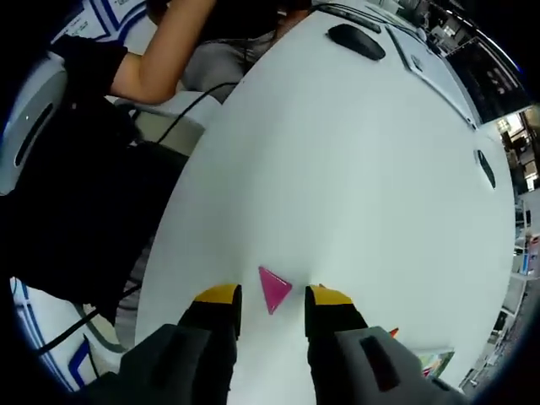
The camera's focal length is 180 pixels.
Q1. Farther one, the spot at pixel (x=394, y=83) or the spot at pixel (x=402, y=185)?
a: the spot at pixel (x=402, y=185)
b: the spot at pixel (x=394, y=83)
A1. b

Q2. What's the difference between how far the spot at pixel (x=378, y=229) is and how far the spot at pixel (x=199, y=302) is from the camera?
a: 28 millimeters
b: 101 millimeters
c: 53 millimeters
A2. c

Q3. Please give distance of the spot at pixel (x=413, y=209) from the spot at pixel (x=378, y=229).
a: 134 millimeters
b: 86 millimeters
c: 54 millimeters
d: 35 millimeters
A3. c

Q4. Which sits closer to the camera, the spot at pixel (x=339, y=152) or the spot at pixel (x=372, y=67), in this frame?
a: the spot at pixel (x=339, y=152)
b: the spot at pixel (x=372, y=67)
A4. a

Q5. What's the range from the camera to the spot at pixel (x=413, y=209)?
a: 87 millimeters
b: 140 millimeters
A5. b

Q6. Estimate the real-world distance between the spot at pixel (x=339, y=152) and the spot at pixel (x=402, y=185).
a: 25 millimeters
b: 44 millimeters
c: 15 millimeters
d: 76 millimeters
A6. d

